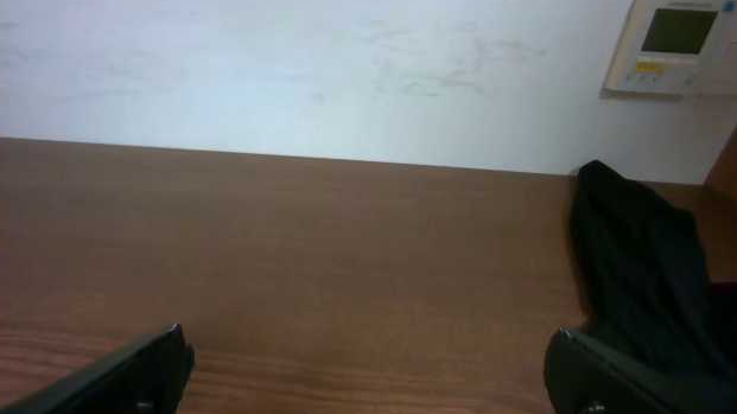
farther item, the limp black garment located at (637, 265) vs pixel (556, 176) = pixel (556, 176)
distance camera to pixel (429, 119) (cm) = 59.3
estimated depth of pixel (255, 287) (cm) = 36.0
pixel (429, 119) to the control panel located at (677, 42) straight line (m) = 0.344
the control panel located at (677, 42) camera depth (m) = 0.515
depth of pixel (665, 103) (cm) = 57.1
